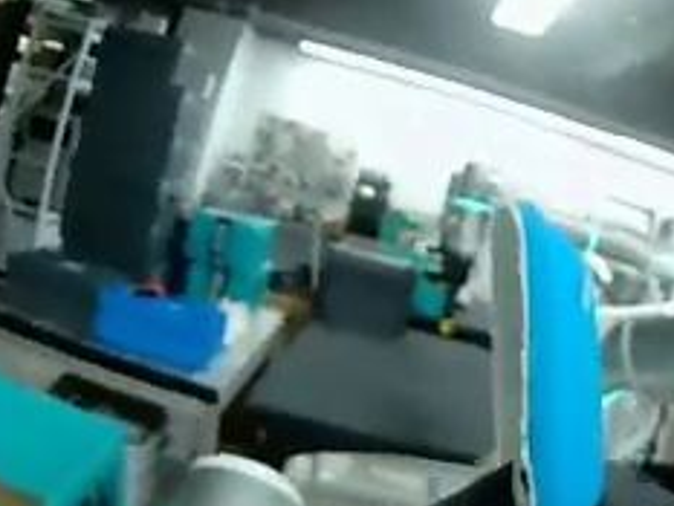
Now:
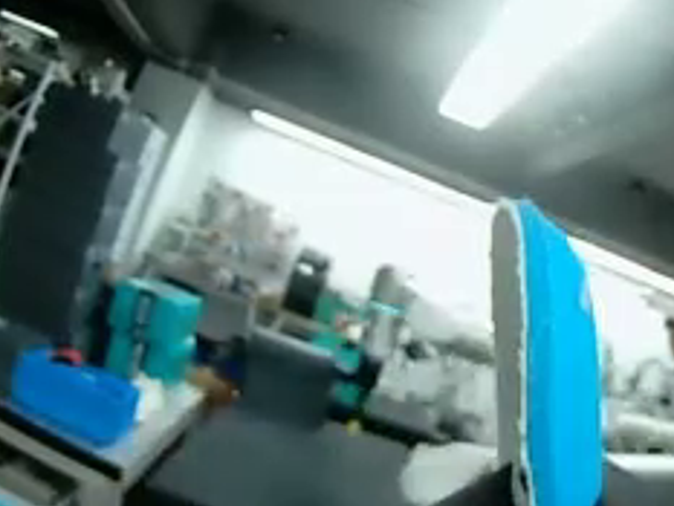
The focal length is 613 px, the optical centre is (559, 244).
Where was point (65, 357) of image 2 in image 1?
[147, 290]
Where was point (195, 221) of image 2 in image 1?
[250, 157]
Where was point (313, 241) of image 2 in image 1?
[371, 163]
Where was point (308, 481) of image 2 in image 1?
[399, 387]
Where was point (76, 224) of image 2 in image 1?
[147, 160]
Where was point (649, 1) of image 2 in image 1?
out of view
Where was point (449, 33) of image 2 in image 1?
out of view
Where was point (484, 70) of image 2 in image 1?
out of view
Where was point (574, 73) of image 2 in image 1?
out of view
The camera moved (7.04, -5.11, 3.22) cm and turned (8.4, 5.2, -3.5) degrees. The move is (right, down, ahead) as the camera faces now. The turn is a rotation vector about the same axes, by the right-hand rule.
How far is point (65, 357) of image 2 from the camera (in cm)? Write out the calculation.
Same point in image 1: (147, 290)
Lens distortion: too large to triangulate
Depth ≈ 129.2 cm
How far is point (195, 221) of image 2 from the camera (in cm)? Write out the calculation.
Same point in image 1: (250, 157)
Lens distortion: too large to triangulate
Depth ≈ 488.0 cm
